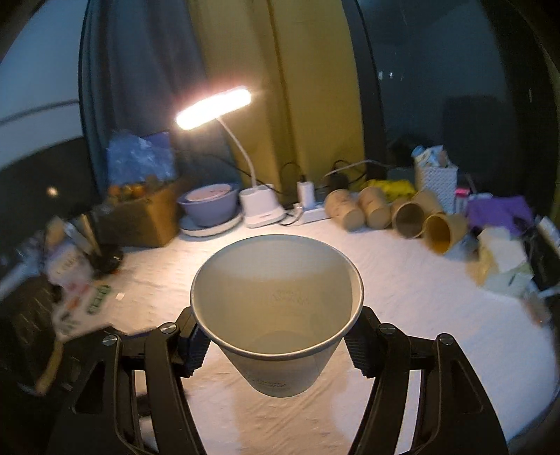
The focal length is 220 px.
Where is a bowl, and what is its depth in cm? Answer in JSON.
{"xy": [209, 207], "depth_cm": 48.0}
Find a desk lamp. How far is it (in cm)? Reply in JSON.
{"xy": [262, 210], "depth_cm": 54.6}
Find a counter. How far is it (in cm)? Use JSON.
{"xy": [403, 301], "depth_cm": 24.0}
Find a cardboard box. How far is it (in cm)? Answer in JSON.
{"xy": [146, 217], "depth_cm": 43.8}
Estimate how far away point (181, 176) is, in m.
0.580
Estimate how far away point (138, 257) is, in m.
0.449
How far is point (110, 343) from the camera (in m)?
0.058
